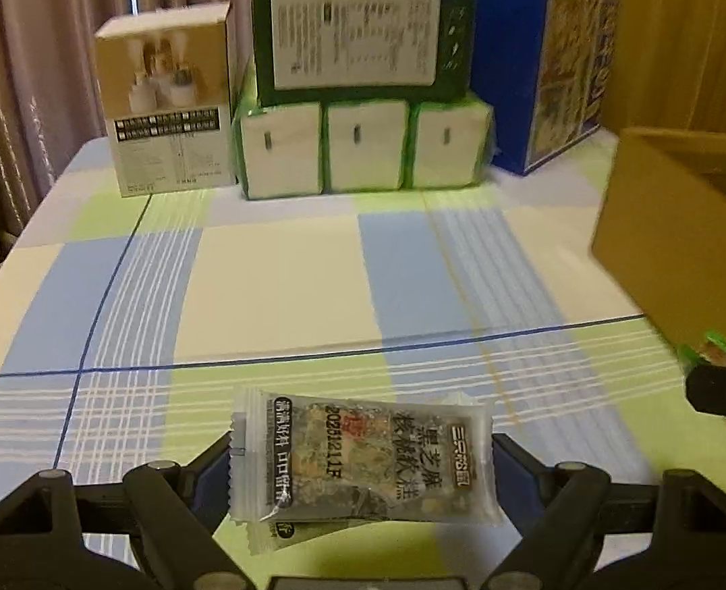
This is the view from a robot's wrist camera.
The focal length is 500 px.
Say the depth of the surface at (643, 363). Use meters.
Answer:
Somewhere near 0.340 meters.
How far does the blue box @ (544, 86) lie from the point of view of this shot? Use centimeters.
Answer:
The camera is 50.1 centimeters from the blue box @ (544, 86).
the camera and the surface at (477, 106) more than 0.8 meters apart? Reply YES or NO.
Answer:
NO.
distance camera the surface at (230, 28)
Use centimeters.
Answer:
About 43.8 centimeters from the camera.
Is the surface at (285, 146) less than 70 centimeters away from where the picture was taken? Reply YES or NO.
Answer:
YES.
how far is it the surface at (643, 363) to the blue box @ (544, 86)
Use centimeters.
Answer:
The distance is about 32.6 centimeters.
